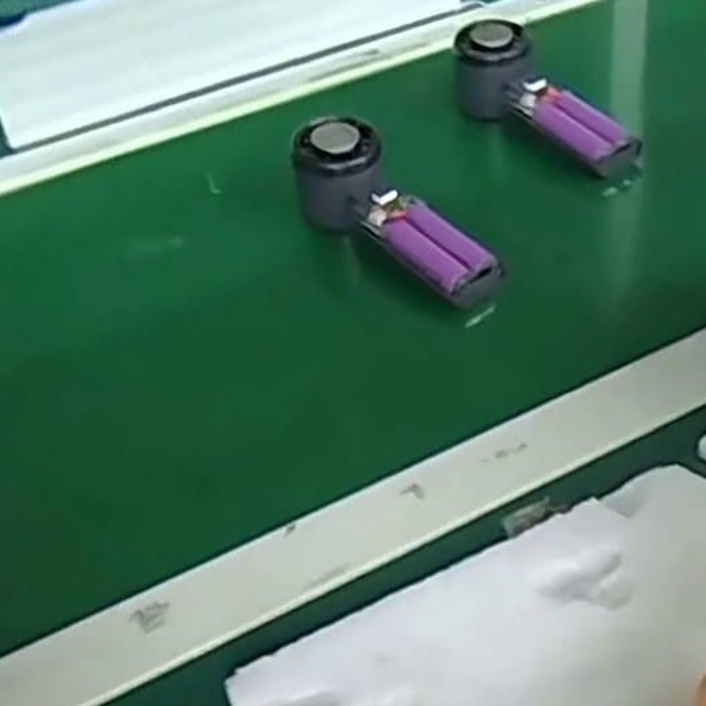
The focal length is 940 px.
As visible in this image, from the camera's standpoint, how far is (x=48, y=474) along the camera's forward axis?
64.7cm

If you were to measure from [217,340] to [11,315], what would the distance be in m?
0.140

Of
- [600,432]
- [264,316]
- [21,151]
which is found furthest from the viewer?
[21,151]

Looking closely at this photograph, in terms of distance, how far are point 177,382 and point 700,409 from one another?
0.357 meters

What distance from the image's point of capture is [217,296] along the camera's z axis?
64.2 centimetres

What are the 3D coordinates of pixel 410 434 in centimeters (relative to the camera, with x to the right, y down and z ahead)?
(4.0, 5.6, 65.3)

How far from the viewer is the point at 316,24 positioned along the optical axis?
846 mm

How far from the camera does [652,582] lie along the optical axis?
1.204 feet

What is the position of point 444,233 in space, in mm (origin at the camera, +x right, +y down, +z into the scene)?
(53, -69, 542)

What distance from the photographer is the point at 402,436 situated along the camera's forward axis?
0.654 meters

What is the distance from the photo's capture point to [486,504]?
421 mm

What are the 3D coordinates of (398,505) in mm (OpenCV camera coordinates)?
(21, 69, 427)

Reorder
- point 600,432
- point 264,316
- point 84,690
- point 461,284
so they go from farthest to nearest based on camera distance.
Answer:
point 264,316 → point 461,284 → point 600,432 → point 84,690

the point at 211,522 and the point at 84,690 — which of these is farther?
the point at 211,522

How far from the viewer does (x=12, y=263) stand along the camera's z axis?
662 millimetres

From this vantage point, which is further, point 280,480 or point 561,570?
point 280,480

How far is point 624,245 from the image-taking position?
0.672 m

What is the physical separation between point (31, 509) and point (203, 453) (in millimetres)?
116

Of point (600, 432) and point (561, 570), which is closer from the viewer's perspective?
point (561, 570)

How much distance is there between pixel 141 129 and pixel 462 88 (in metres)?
0.254

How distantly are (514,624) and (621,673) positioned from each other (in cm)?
4.3

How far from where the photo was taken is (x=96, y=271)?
642 millimetres

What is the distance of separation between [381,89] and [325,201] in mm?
226
